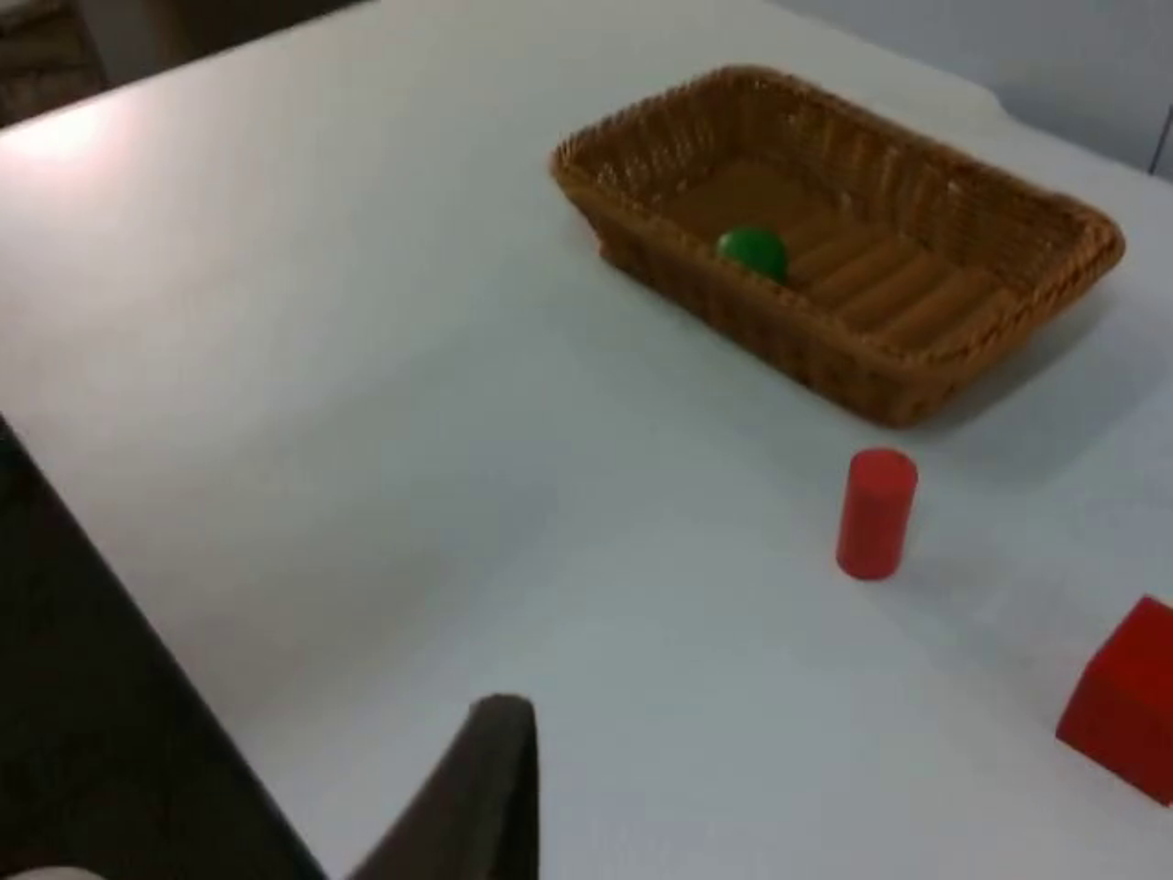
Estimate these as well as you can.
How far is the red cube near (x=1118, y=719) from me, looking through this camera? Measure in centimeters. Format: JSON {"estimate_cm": 41.9}
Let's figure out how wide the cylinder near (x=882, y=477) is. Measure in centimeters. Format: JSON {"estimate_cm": 2.7}
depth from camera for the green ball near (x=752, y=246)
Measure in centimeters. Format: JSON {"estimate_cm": 62.5}
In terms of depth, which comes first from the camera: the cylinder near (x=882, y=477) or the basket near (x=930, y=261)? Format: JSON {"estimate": "cylinder"}
